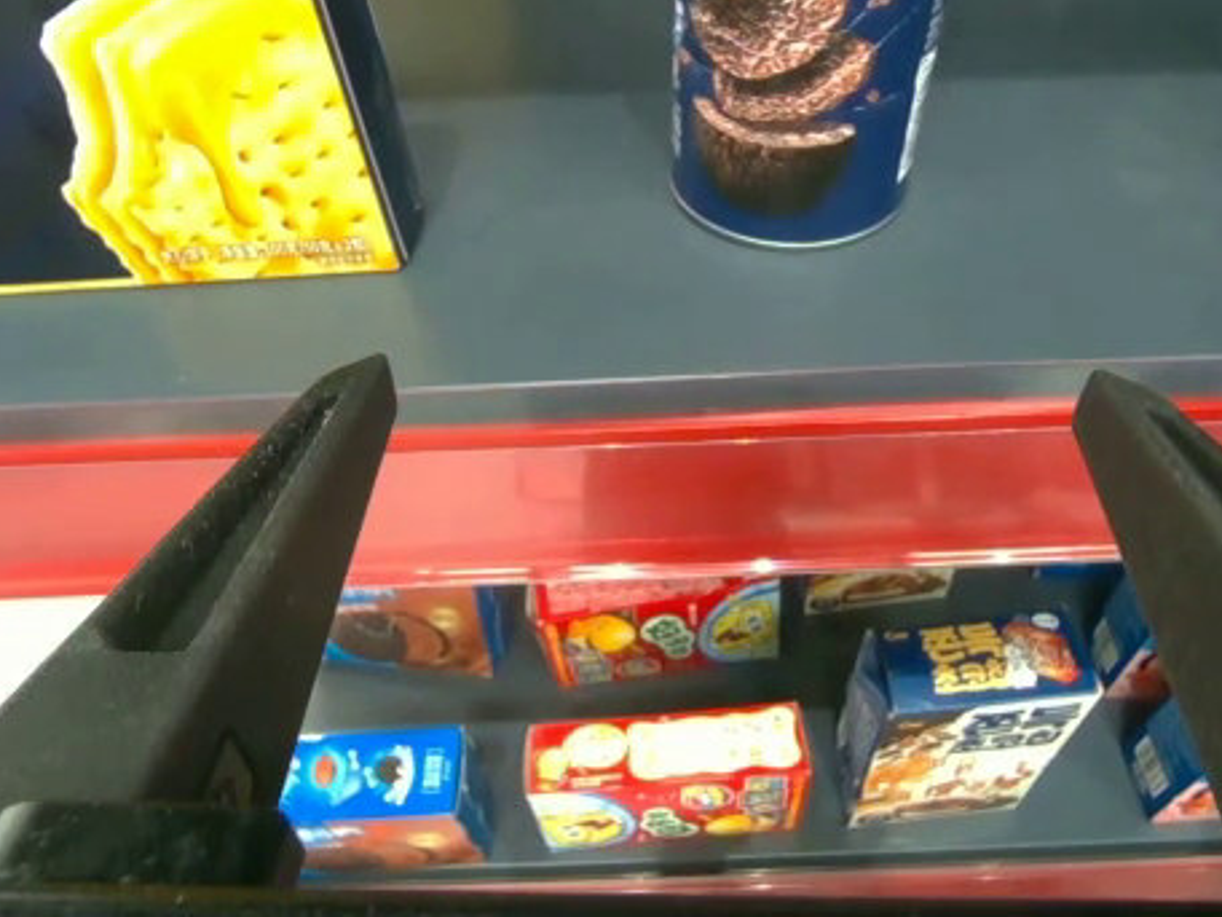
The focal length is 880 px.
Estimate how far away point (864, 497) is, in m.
0.217
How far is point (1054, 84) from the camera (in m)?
0.283
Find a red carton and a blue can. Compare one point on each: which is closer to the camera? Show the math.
Red carton: at (684, 773), depth ≈ 41.2 cm
Blue can: at (805, 22), depth ≈ 19.6 cm
Comparison: 19.6 < 41.2
Closer: blue can
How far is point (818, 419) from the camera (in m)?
0.212
